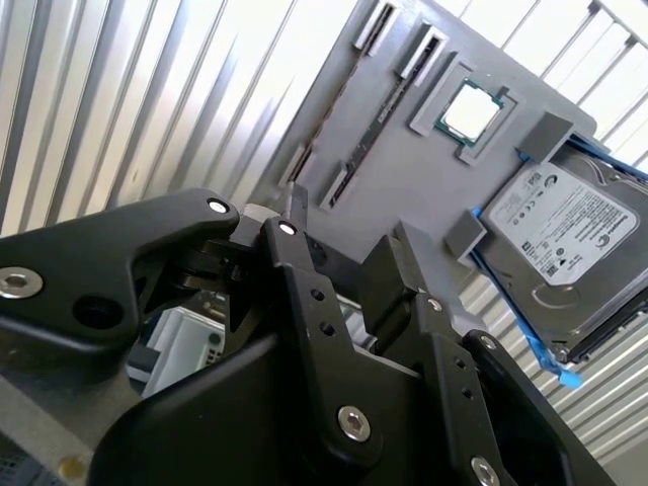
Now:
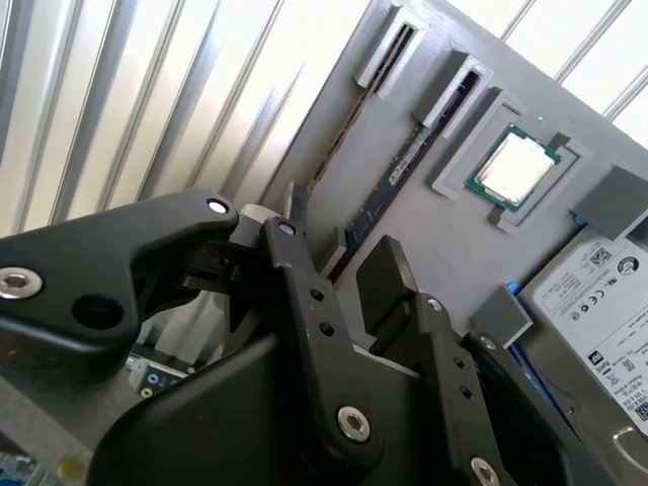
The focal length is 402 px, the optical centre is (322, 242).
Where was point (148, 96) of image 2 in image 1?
[202, 58]
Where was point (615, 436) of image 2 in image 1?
[534, 291]
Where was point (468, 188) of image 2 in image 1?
[436, 128]
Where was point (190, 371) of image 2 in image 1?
hidden
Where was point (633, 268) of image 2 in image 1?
[553, 182]
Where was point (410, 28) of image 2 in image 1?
[390, 7]
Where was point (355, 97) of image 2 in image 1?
[353, 58]
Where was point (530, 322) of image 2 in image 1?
[484, 231]
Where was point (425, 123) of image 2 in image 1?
[403, 75]
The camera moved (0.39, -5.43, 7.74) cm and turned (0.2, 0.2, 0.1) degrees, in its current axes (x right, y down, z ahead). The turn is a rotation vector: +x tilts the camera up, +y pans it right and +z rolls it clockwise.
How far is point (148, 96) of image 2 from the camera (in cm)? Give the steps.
Match in image 1: (202, 58)
Lens distortion: small
Without the rotation = (202, 58) rotated by (-0.2, -0.2, -0.1) degrees = (200, 60)
Shift in x = 200 - 148 = 52 px
Pixels from centre = 200 - 322 = -122 px
Depth = (focal length * move right - pixels from centre * move ahead) / shift = (402 * 0.39 - (-122) * 7.74) / 52 = (156.78 - (-944.28)) / 52 = 1101.06 / 52 = 21.2 cm
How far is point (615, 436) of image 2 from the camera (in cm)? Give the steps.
Match in image 1: (534, 291)
Lens distortion: small
Without the rotation = (534, 291) rotated by (-0.2, -0.2, -0.1) degrees = (532, 292)
Shift in y = 292 - 436 = -144 px
Pixels from centre = 292 - 242 = 50 px
Depth = (focal length * move down - pixels from centre * move ahead) / shift = (402 * (-5.43) - 50 * 7.74) / (-144) = (-2182.86 - 387) / (-144) = -2569.86 / (-144) = 17.8 cm
